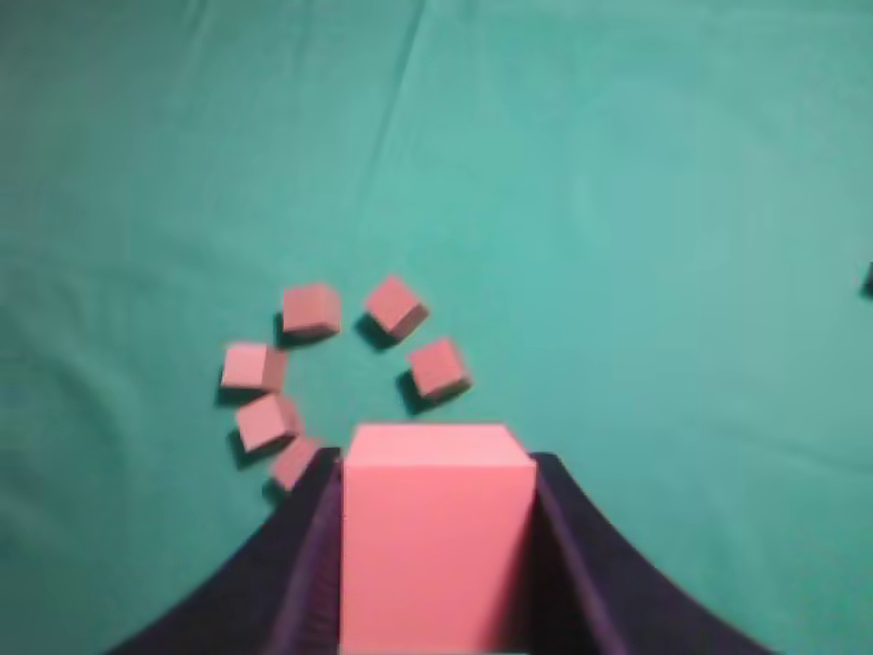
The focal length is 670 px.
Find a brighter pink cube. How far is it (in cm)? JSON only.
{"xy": [268, 419], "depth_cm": 44.7}
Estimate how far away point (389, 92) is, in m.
0.55
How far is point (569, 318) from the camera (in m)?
0.45
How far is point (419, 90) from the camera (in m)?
0.54
